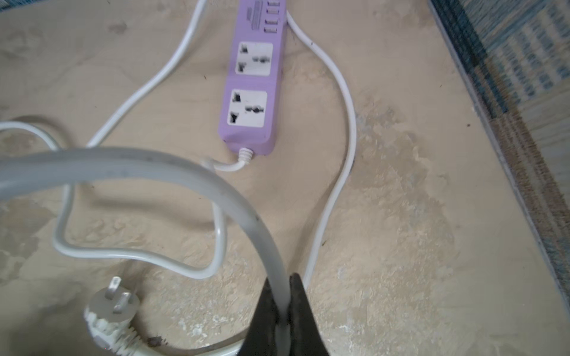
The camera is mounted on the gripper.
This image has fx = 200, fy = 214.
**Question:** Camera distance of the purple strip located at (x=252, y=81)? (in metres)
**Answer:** 0.19 m.

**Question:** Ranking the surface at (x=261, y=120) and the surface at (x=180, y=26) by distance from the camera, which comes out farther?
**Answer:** The surface at (x=180, y=26).

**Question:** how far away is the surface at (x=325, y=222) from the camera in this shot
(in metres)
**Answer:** 0.19 m.

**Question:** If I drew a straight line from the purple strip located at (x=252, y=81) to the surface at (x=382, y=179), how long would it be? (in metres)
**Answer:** 0.16 m.

